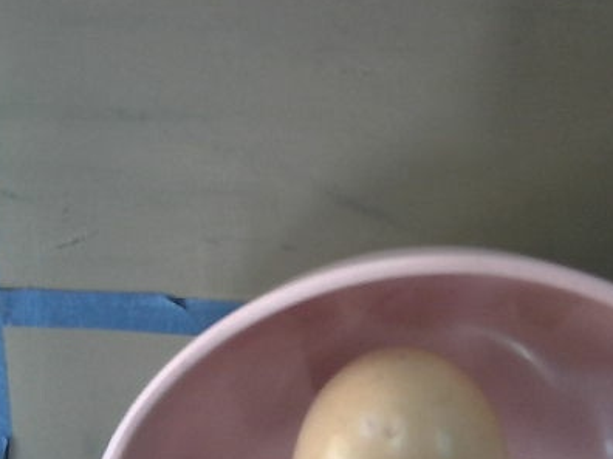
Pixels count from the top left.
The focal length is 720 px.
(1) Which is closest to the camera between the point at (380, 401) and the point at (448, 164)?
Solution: That would be the point at (380, 401).
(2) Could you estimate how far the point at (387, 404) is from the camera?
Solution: Roughly 12.7 cm.
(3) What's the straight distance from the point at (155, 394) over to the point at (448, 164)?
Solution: Around 8.2 cm.
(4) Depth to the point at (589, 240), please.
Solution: 16.5 cm or so.
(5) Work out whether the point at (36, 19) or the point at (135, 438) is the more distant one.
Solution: The farther one is the point at (36, 19).
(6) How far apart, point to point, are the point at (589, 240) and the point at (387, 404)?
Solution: roughly 7.0 cm
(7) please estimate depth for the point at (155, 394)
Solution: That's 14.5 cm.
